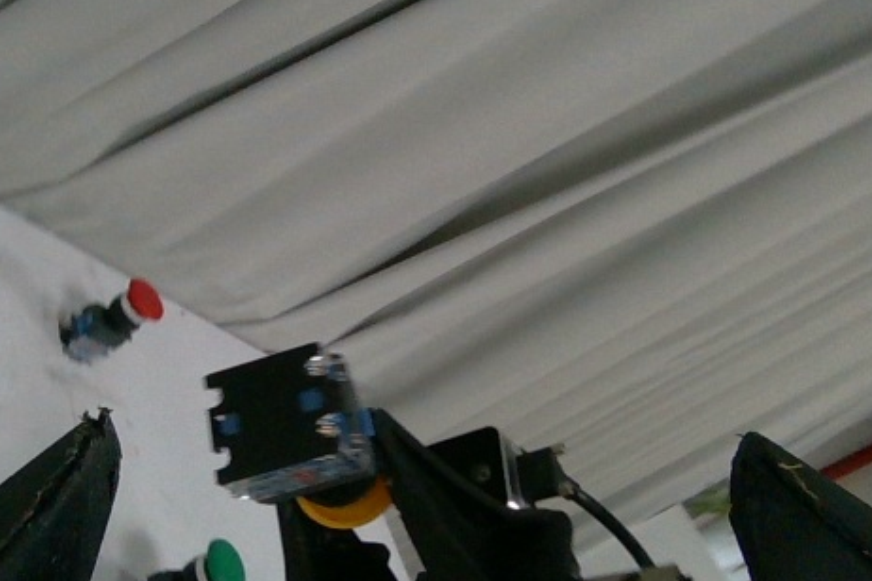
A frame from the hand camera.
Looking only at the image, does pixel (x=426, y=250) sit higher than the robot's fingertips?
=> Yes.
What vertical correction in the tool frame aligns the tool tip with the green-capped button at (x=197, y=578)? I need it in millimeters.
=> 342 millimeters down.
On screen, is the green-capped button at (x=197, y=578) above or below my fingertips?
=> Below.
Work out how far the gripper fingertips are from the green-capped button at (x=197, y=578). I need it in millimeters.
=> ~429 millimeters.
